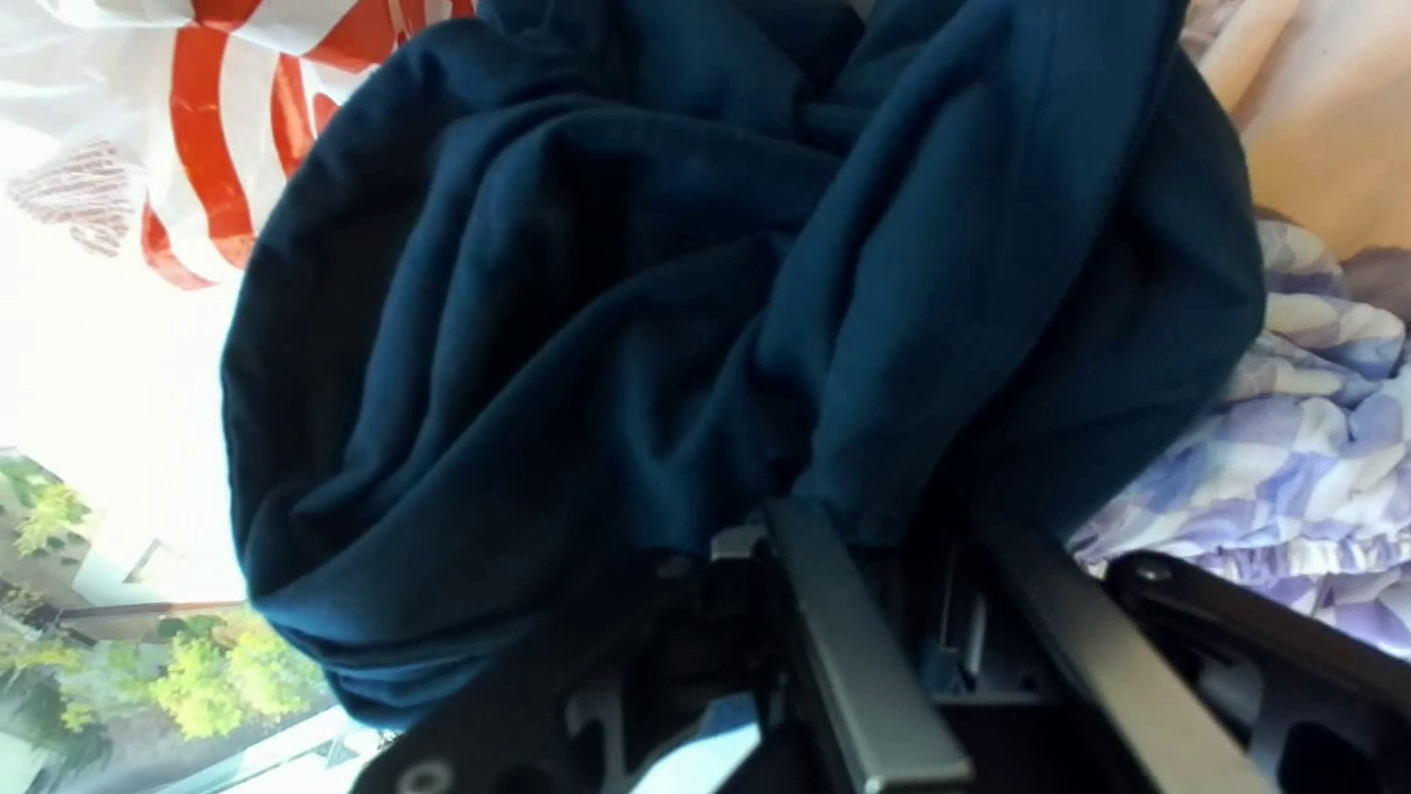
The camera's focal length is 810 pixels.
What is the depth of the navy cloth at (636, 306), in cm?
16.2
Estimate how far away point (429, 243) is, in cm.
17.8
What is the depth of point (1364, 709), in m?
0.094
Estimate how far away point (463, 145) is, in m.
0.178
